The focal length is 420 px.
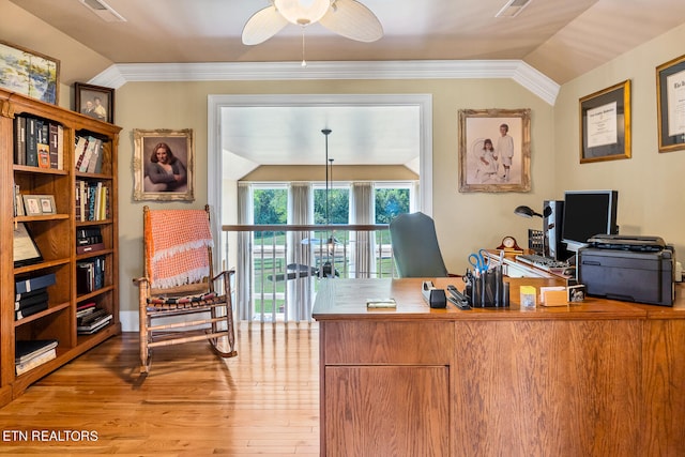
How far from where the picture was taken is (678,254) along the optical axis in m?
2.32

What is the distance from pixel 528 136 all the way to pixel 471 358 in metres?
2.65

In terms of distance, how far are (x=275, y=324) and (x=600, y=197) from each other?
8.94 ft

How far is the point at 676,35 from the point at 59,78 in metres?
3.85

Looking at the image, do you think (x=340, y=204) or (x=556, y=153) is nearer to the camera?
(x=556, y=153)

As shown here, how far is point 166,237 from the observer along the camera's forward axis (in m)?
3.18

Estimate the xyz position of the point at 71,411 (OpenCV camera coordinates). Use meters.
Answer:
(-1.47, 0.99, 2.26)

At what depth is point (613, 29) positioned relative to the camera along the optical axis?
8.35 feet

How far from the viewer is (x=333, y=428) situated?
1485mm

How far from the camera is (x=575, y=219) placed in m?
2.50

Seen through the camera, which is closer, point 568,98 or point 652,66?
point 652,66

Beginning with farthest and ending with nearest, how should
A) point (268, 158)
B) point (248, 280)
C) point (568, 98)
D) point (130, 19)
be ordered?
point (268, 158), point (248, 280), point (568, 98), point (130, 19)

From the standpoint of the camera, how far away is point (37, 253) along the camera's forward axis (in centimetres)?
279

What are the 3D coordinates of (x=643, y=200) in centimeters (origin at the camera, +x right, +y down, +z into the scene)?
(186, -17, 257)

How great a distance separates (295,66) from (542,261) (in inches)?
96.3

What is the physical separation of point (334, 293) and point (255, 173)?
24.2ft

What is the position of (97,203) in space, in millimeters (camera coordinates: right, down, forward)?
(-1949, -196, 3320)

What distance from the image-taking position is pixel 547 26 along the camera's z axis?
280cm

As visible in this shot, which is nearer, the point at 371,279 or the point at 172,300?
the point at 371,279

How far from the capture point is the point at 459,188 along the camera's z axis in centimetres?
357

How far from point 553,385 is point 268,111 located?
447 cm

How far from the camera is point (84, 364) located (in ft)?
9.52

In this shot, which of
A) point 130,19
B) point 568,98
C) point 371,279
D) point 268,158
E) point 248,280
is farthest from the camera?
point 268,158
